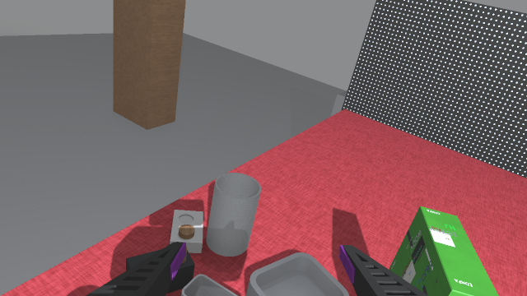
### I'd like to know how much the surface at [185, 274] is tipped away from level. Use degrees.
90 deg

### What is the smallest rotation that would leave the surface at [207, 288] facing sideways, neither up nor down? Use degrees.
0 deg

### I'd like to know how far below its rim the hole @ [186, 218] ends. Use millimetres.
3 millimetres

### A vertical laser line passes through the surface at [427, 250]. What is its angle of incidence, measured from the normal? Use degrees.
90 deg

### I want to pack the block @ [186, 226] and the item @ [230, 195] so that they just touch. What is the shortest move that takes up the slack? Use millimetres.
8 millimetres

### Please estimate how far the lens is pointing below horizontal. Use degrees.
26 deg

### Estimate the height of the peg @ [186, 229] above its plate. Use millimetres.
9 millimetres

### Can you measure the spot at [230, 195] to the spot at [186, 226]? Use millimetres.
87 millimetres

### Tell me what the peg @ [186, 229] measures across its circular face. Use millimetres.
25 millimetres

